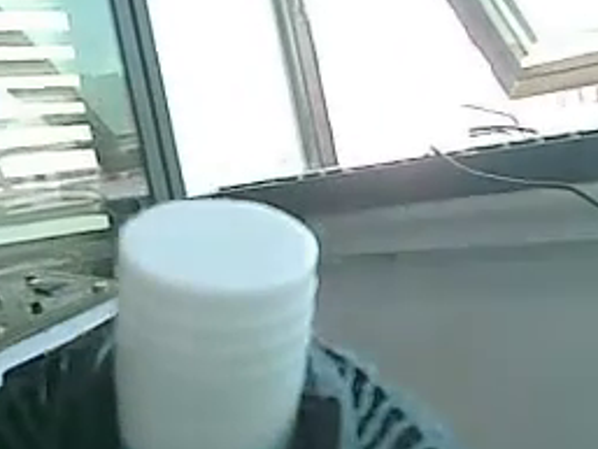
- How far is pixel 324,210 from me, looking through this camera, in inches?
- 26.6in.
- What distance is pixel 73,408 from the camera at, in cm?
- 11.2cm.
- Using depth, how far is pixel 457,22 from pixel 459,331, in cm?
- 32.6cm.
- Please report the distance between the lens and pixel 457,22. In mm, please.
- 876mm.
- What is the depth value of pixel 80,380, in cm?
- 11.5cm.
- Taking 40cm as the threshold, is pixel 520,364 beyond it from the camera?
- Yes.
